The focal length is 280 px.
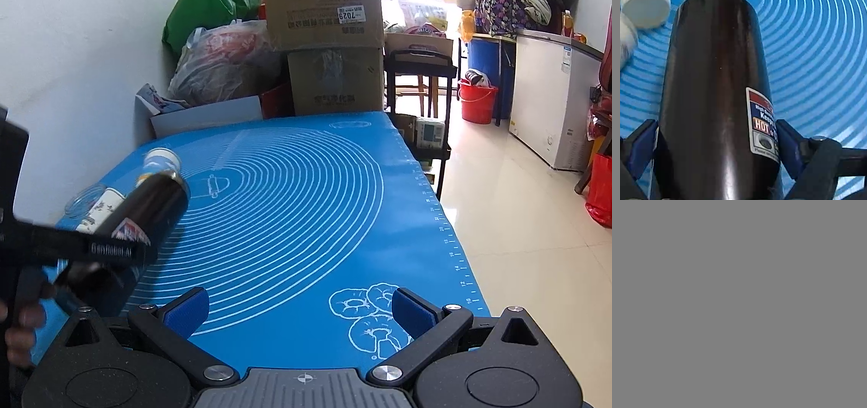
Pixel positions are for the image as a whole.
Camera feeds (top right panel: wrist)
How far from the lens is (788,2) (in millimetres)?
314

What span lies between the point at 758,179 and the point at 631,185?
0.054m

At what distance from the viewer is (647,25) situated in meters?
0.276

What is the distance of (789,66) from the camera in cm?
25.5

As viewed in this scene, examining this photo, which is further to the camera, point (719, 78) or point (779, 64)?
point (779, 64)

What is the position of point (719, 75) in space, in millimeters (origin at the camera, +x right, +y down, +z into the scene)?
(-12, -12, 135)

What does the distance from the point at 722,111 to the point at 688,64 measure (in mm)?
36

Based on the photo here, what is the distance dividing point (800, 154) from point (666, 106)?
0.068 meters

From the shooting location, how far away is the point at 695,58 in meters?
0.143

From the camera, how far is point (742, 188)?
0.339ft

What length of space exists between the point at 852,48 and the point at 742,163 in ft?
0.691

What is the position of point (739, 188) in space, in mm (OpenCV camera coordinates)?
(-1, 34, 103)

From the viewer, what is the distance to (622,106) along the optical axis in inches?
8.88

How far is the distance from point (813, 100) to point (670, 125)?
5.58 inches

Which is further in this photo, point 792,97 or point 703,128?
point 792,97

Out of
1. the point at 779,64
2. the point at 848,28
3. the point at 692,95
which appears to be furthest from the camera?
the point at 848,28

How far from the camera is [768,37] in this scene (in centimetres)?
27.7

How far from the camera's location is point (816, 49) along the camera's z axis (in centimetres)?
26.7

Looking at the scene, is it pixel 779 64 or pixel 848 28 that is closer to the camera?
pixel 779 64

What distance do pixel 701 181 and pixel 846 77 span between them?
0.189m

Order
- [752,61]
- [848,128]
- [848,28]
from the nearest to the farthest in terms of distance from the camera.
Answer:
[752,61] < [848,128] < [848,28]

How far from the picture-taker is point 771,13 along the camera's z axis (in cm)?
30.1

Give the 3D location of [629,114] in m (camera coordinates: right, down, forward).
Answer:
(-0.094, 0.014, 0.222)
